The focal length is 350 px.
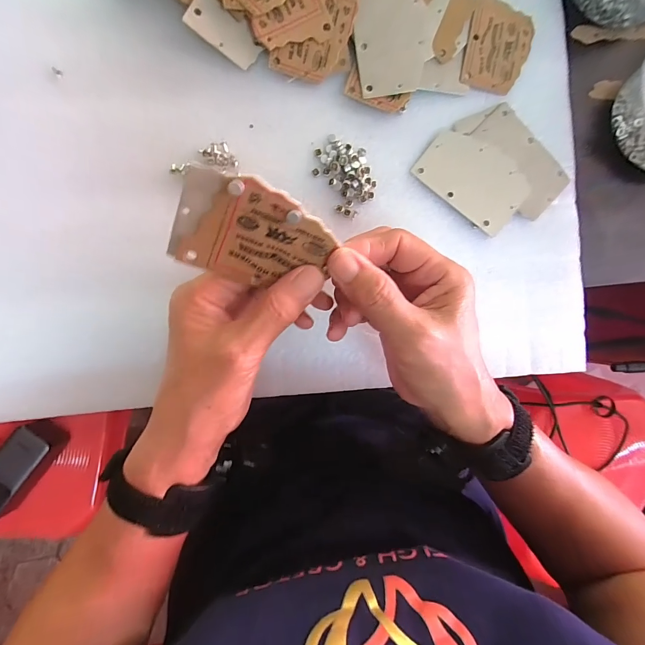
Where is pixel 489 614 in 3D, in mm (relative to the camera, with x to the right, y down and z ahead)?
(86, 150, 177)

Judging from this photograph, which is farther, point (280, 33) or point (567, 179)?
point (567, 179)

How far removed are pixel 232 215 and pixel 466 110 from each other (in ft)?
0.750

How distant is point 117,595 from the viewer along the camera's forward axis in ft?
0.698

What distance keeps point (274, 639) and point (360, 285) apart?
0.583 ft

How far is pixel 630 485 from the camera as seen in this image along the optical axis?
590mm

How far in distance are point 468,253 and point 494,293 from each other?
3.9cm

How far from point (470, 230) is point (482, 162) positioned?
0.178ft

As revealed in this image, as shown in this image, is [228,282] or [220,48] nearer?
[228,282]

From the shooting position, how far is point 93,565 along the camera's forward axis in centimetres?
20.5

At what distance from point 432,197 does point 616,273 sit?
182 millimetres

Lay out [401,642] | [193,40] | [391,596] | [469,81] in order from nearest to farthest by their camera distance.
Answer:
[401,642], [391,596], [193,40], [469,81]

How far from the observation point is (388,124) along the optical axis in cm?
27.3

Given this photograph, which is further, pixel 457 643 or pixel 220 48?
pixel 220 48

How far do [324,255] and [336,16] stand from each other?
0.204 m

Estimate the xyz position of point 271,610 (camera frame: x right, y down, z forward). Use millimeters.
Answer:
(-27, 151, 181)

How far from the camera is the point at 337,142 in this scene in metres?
0.265

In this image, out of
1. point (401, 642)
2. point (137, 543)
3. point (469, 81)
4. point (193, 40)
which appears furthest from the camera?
point (469, 81)

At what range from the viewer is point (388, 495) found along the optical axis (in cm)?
26.5

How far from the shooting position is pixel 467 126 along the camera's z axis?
0.278 metres

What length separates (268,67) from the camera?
264mm

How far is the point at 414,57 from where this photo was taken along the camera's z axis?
0.264 meters

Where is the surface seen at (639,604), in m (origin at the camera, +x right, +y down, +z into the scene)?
(0.198, 0.176, 0.216)
